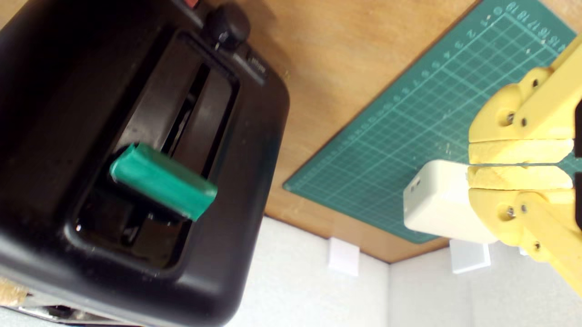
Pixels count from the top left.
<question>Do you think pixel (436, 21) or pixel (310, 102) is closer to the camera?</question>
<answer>pixel (436, 21)</answer>
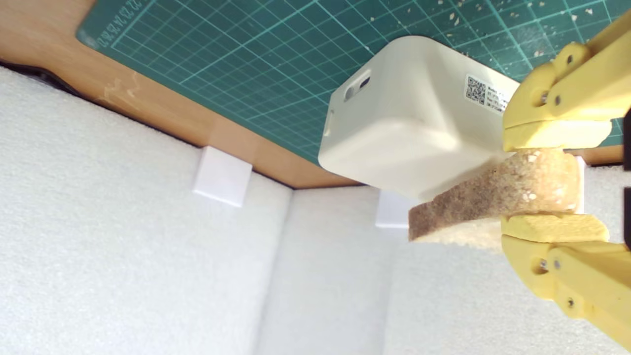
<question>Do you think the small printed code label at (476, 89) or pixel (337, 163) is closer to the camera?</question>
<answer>the small printed code label at (476, 89)</answer>
